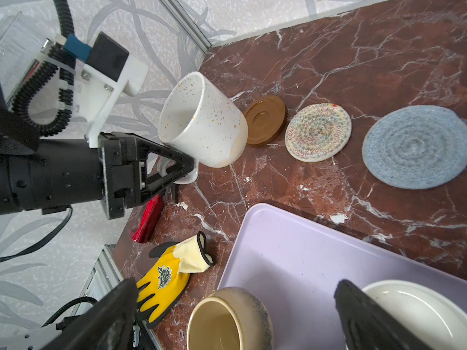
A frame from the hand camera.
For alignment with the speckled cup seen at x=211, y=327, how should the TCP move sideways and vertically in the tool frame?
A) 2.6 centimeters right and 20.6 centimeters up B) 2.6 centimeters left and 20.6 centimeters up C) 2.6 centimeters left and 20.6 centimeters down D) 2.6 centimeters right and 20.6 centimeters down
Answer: C) 2.6 centimeters left and 20.6 centimeters down
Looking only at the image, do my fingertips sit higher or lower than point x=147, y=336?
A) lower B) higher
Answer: B) higher
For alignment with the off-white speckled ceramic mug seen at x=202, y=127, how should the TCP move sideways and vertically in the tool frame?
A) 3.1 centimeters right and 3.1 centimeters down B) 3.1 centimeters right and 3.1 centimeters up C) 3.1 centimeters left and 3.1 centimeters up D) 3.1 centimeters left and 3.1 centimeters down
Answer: C) 3.1 centimeters left and 3.1 centimeters up
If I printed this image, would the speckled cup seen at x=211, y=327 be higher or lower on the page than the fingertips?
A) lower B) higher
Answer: A) lower
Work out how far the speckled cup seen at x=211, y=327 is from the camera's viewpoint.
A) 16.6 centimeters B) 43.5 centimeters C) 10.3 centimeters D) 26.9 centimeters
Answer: D) 26.9 centimeters
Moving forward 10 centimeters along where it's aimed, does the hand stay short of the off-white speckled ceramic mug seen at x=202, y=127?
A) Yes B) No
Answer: A) Yes
